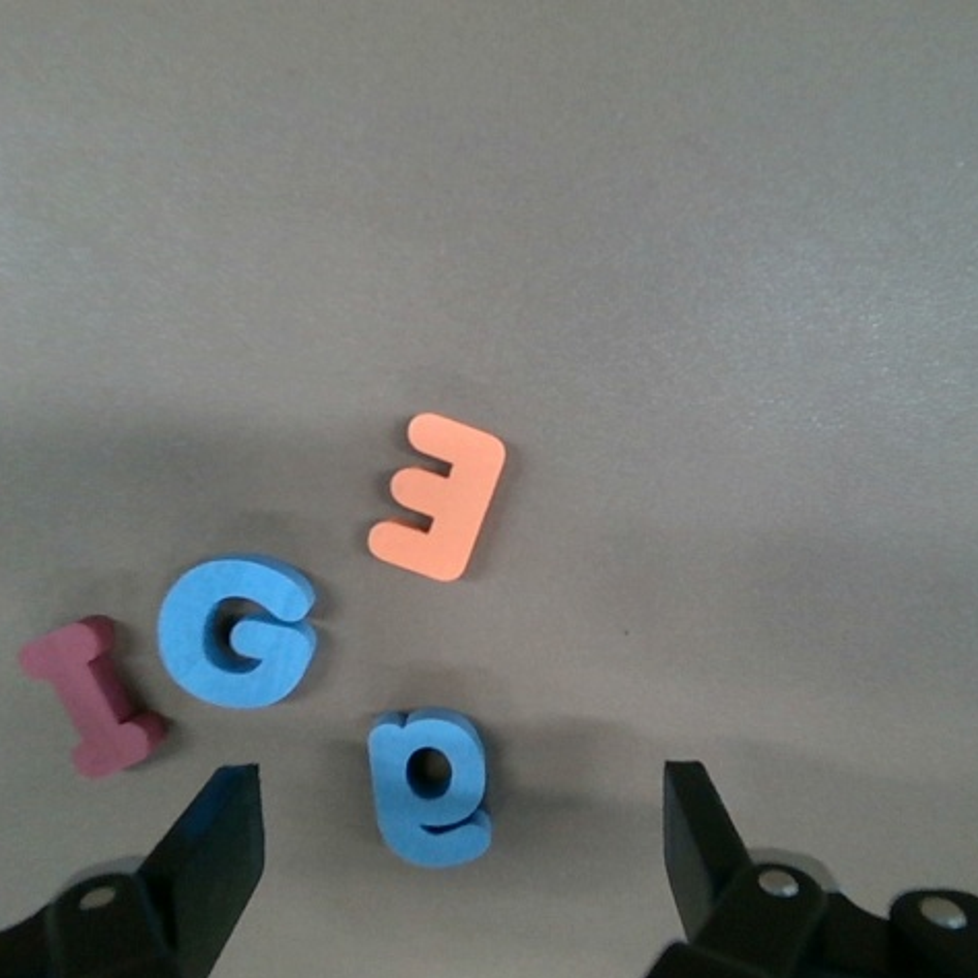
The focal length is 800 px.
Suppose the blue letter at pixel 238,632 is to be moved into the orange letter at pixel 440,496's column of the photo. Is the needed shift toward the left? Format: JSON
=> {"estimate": "no"}
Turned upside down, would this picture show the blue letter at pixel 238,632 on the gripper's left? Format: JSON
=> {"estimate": "no"}
